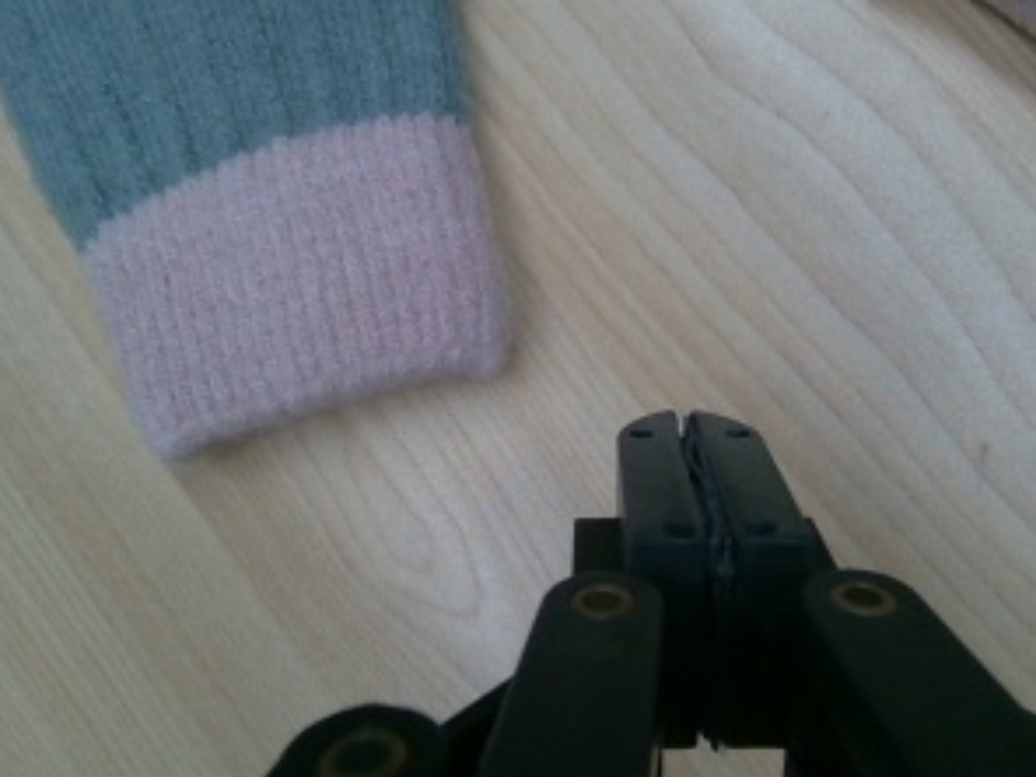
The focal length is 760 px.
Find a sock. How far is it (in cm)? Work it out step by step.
Pixel: (246, 127)
Opposite edges: (67, 231), (468, 121)
Apparent span = sqrt((468 - 67)^2 + (231 - 121)^2) = 416 px
True span ≈ 8.8 cm
Distance from the camera = focal length * true span / apparent span = 760 * 8.8 / 416 = 16.1 cm
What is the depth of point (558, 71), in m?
0.160
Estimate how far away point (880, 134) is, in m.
0.155
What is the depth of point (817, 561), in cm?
8.0
